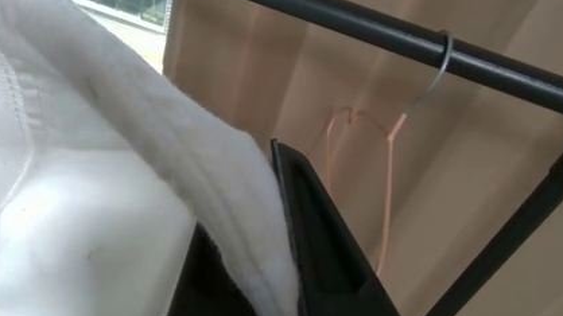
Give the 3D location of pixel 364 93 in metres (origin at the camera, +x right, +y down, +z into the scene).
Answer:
(0.110, -0.087, 0.612)

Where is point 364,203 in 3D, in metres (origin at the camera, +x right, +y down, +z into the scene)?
(0.127, 0.072, 0.696)

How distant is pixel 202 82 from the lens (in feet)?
2.183

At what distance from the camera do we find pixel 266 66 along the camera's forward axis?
63.0 centimetres

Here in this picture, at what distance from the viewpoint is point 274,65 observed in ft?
2.053

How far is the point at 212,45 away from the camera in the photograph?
63.2 cm

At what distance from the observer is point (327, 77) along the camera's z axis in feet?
2.014

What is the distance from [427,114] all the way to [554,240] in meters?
0.250

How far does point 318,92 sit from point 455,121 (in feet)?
0.600

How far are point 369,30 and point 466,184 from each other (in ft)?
1.030

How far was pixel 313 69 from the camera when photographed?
61.3 centimetres

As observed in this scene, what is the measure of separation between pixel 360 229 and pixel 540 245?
0.810 feet

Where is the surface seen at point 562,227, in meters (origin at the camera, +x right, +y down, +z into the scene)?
(0.375, 0.095, 0.625)

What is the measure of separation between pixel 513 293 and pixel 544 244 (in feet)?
0.346

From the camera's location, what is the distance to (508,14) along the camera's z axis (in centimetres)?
53.0

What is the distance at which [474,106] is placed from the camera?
1.915 ft

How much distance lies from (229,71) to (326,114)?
0.510 ft

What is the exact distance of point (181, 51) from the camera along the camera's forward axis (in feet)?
2.126
